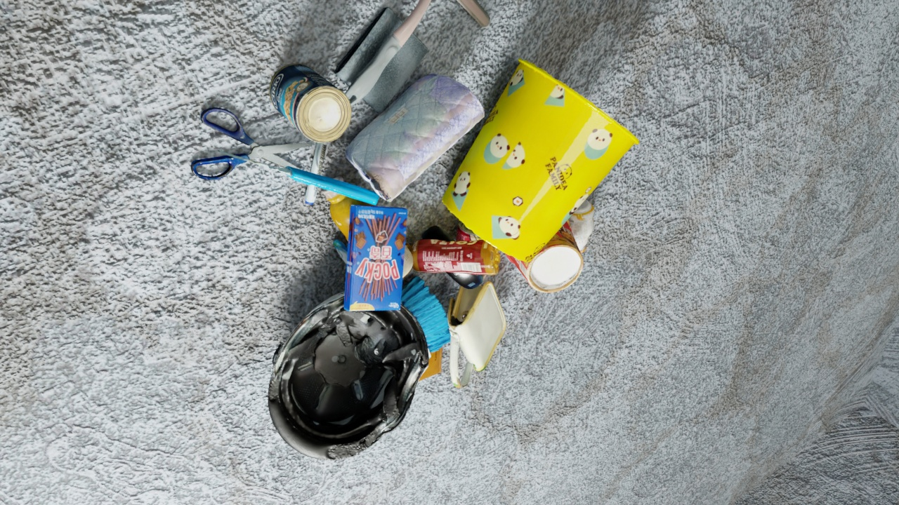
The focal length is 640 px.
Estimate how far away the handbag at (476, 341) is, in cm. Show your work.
Edge pixels: (461, 287), (465, 385)
True size across the line of sight ≈ 18.2 cm
Size in pixels = √((465 − 461)² + (385 − 287)²) = 98 px
Distance from the camera = focal length × true size / size in pixels = 640 × 18.2 / 98 = 118.9 cm
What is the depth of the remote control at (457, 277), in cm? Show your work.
Edge pixels: (426, 229), (476, 287)
True size across the line of sight ≈ 13.3 cm
Size in pixels = √((476 − 426)² + (287 − 229)²) = 77 px
Distance from the camera = focal length × true size / size in pixels = 640 × 13.3 / 77 = 110.5 cm
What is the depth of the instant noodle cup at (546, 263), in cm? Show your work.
Edge pixels: (508, 259), (569, 224)
True size across the line of sight ≈ 13.0 cm
Size in pixels = √((569 − 508)² + (259 − 224)²) = 70 px
Distance from the camera = focal length × true size / size in pixels = 640 × 13.0 / 70 = 118.9 cm
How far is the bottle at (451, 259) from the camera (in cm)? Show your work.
Edge pixels: (412, 254), (499, 258)
True size across the line of sight ≈ 14.5 cm
Size in pixels = √((499 − 412)² + (258 − 254)²) = 87 px
Distance from the camera = focal length × true size / size in pixels = 640 × 14.5 / 87 = 106.7 cm
